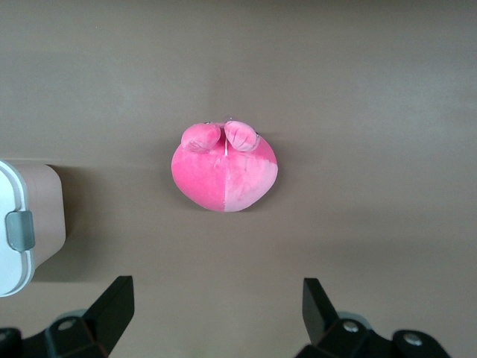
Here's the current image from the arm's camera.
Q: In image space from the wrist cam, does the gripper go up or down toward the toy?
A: In the picture, up.
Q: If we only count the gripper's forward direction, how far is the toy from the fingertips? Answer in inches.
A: Still 11.6 inches.
